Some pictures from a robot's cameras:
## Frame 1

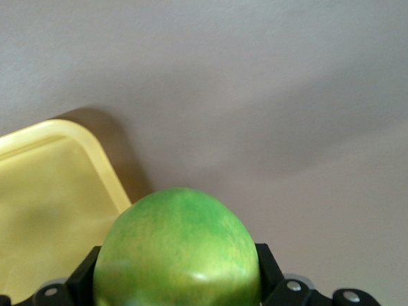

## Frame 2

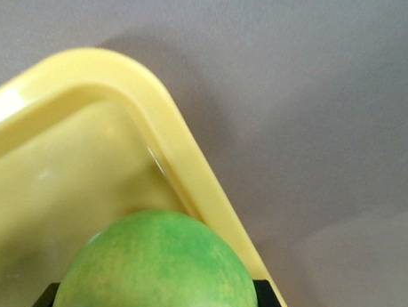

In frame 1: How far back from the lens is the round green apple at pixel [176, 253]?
4.3 in
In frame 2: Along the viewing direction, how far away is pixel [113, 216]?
7.1 in
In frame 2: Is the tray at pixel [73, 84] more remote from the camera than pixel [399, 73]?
no
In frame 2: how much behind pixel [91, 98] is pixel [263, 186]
1.3 in
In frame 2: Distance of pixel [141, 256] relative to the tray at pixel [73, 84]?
2.8 in
